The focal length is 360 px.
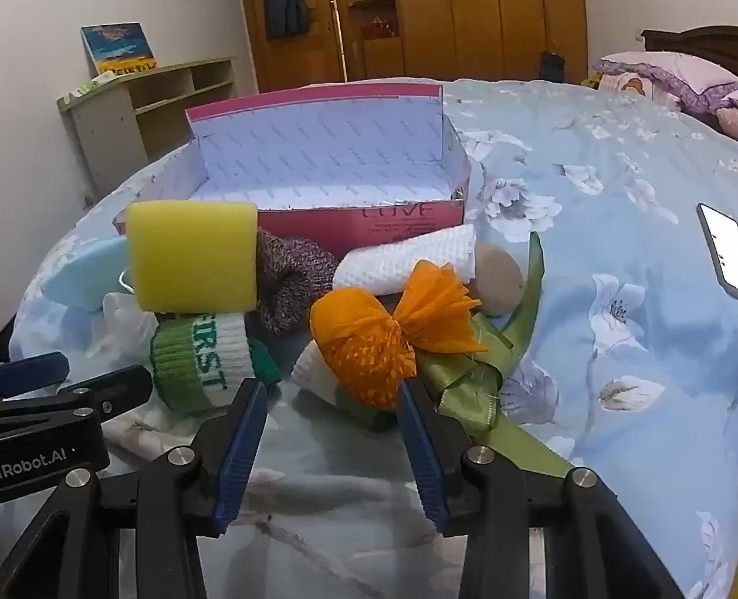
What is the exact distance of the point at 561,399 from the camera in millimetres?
160

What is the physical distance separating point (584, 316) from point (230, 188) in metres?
0.347

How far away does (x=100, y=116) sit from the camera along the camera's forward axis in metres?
1.041

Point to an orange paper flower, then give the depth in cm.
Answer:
(369, 346), 13.7 cm

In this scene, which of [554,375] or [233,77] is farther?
[233,77]

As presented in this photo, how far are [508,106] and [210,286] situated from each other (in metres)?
0.791

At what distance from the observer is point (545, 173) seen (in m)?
0.306

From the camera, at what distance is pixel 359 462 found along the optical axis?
149mm

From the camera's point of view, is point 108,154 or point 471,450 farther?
point 108,154

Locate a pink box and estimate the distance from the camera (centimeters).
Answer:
(392, 229), 22.3 centimeters

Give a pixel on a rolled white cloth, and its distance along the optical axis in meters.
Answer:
[404,258], 0.190 meters

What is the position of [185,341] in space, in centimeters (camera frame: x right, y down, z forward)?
(-8.8, 2.1, 15.7)

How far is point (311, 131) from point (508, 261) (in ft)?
0.825

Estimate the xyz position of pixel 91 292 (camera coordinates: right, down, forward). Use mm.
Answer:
(-207, -4, 213)

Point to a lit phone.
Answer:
(733, 252)

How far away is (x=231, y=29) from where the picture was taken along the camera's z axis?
236.9 centimetres

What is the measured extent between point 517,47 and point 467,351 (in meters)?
3.125

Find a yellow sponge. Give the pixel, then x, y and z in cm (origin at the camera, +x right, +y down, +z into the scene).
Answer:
(193, 252), at (-8.3, -2.2, 15.7)

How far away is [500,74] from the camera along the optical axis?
2.390 metres

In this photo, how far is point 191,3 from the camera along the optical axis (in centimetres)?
173.9

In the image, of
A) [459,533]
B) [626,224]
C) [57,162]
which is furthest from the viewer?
[57,162]

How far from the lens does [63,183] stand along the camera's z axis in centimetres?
107.7

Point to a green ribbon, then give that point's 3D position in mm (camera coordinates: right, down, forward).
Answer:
(486, 411), at (51, 48, 146)
